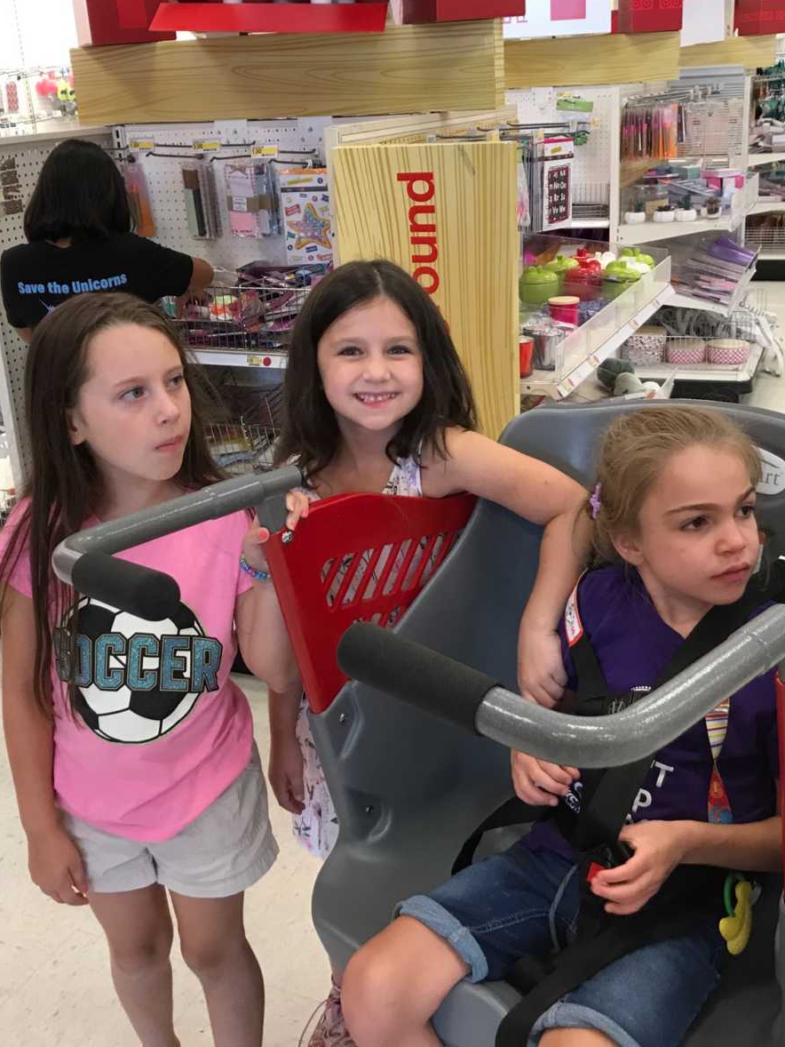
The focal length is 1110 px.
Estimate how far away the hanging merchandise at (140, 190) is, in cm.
357.6
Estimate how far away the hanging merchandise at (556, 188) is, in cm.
343.0
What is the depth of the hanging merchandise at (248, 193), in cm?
331.8
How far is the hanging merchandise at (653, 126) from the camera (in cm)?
537.1
